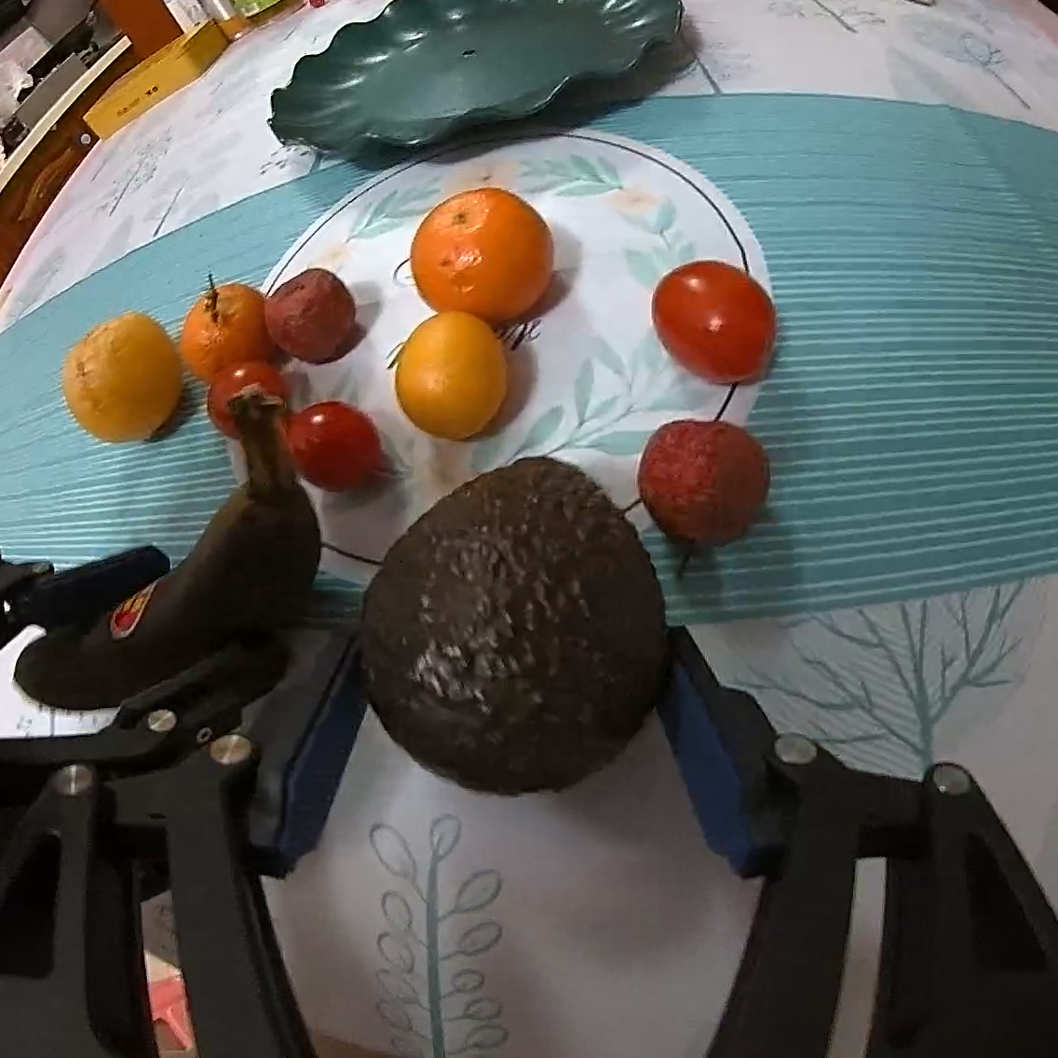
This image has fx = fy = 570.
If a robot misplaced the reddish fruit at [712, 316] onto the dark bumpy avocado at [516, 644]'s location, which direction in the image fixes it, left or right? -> right
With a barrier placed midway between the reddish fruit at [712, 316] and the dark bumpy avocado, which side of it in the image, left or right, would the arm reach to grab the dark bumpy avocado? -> left
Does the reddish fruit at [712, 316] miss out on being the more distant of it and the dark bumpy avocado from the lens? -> no
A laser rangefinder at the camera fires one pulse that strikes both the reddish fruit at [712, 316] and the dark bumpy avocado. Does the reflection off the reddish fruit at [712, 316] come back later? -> yes
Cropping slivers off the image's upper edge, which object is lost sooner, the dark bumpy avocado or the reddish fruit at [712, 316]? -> the reddish fruit
